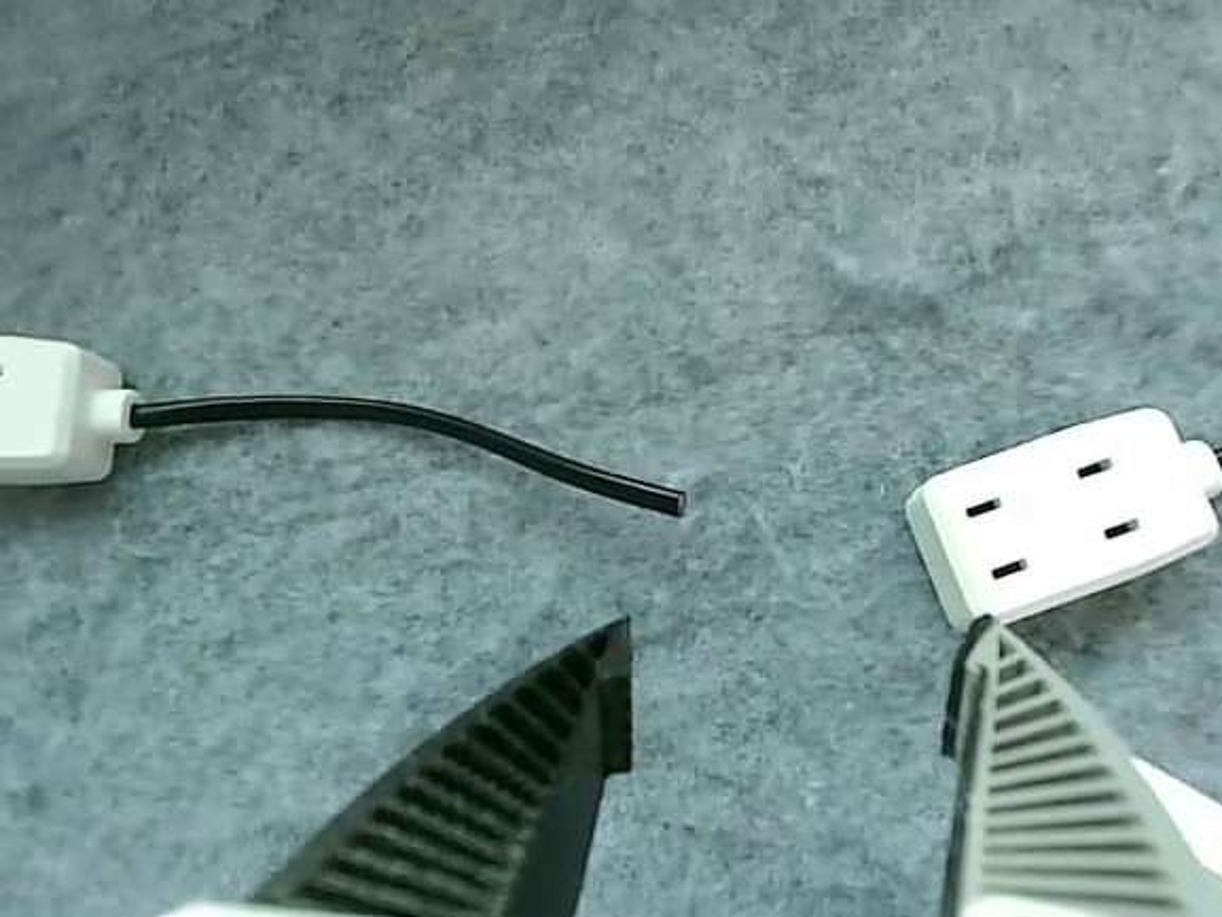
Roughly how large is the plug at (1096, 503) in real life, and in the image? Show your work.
Physical size: about 5.4 cm
Opposite edges: (926, 565), (1217, 461)
Apparent size = sqrt((1217 - 926)^2 + (565 - 461)^2) = 309 px
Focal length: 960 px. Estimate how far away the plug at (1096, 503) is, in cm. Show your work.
Depth = focal length * physical size / apparent size = 960 * 5.4 / 309 = 16.8 cm
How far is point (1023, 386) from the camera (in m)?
0.188
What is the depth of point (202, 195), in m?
0.215
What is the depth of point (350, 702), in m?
0.190
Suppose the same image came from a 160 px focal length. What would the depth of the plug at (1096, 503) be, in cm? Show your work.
Depth = focal length * physical size / apparent size = 160 * 5.4 / 309 = 2.8 cm
